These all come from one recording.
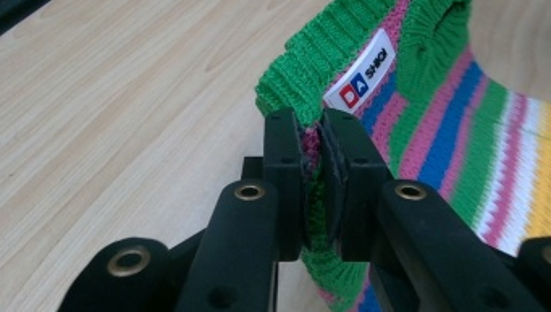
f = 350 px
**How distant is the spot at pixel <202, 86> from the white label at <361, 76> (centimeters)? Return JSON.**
{"value_cm": 13.7}

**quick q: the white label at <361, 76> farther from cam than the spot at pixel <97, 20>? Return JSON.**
{"value": false}

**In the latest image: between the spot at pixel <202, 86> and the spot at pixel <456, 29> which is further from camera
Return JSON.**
{"value": "spot at pixel <202, 86>"}

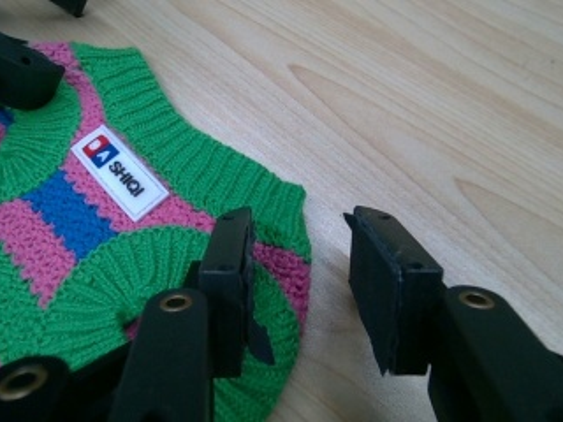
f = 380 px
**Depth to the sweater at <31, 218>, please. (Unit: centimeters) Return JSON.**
{"value_cm": 11.8}

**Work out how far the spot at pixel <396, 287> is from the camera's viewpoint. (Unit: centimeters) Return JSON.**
{"value_cm": 6.8}

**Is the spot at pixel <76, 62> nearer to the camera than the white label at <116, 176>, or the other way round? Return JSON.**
{"value": "white label at <116, 176>"}

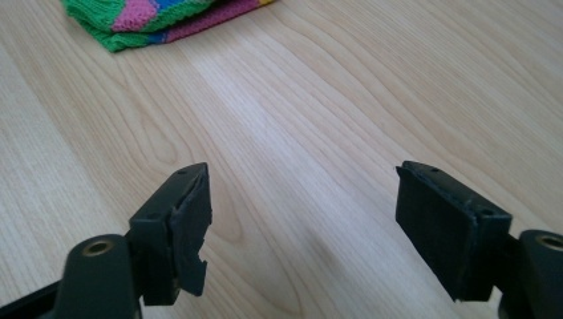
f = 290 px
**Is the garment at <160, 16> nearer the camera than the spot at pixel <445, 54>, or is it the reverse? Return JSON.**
{"value": "garment at <160, 16>"}

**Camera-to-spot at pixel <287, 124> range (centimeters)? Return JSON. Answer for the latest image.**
{"value_cm": 16.2}

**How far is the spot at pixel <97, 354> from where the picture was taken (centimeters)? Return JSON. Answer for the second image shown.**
{"value_cm": 8.4}

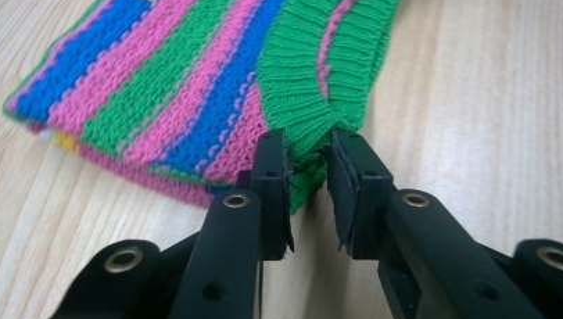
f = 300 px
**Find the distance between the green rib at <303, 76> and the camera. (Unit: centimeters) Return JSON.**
{"value_cm": 11.2}

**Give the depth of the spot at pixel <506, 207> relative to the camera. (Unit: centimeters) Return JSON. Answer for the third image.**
{"value_cm": 16.0}

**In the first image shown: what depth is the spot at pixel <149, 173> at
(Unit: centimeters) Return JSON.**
{"value_cm": 20.8}

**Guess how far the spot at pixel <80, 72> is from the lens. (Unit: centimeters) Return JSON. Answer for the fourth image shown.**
{"value_cm": 11.8}

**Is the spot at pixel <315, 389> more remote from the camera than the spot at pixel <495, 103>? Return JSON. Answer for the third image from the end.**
{"value": false}

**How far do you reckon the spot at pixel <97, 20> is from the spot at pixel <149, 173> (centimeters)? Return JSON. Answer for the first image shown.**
{"value_cm": 16.1}

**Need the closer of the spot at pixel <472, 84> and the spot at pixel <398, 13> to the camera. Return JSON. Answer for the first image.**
{"value": "spot at pixel <398, 13>"}

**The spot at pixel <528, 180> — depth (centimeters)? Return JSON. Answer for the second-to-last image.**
{"value_cm": 17.0}

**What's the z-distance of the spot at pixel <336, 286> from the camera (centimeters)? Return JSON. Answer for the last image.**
{"value_cm": 9.9}

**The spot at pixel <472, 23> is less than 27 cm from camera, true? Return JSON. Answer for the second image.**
{"value": true}

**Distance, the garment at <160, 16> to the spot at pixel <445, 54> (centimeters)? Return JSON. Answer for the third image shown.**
{"value_cm": 19.2}

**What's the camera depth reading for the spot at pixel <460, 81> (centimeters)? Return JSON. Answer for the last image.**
{"value_cm": 12.6}

